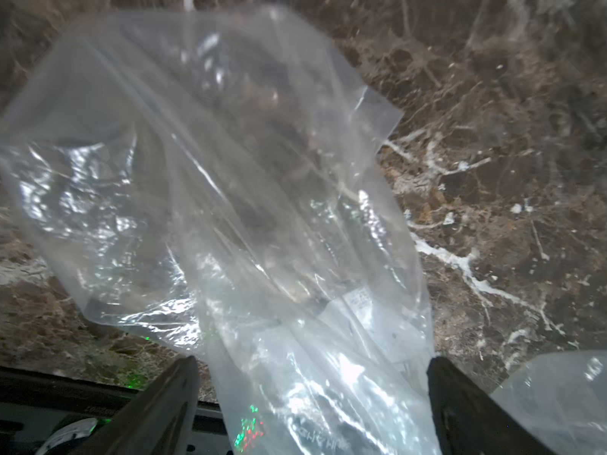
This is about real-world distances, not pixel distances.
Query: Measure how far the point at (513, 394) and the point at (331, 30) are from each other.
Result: 345 mm
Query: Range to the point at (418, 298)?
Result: 210 mm
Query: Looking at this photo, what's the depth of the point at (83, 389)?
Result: 184 mm
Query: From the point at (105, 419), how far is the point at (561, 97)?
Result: 412 mm
